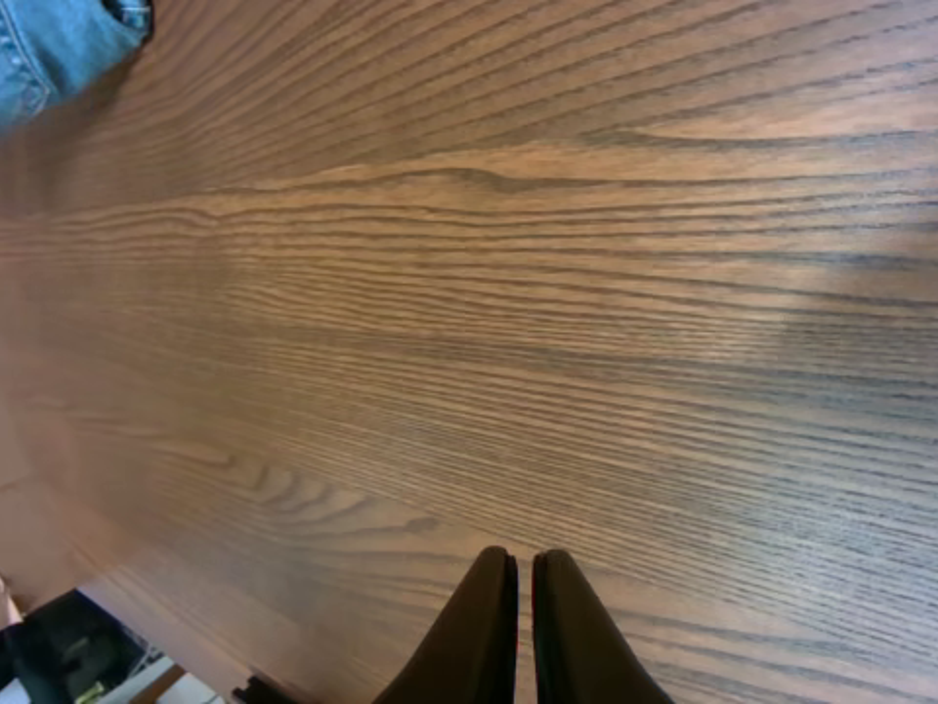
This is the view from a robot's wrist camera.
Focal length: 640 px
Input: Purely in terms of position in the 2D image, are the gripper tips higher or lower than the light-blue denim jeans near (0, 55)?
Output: The gripper tips are lower in the 2D image.
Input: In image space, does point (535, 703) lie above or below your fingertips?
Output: In the image, point (535, 703) is below the fingertips.
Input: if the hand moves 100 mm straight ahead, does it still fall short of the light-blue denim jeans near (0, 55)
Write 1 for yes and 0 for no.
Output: 1
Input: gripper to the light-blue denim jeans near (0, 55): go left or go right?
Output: Relative to my fingers, the light-blue denim jeans near (0, 55) is on my left.
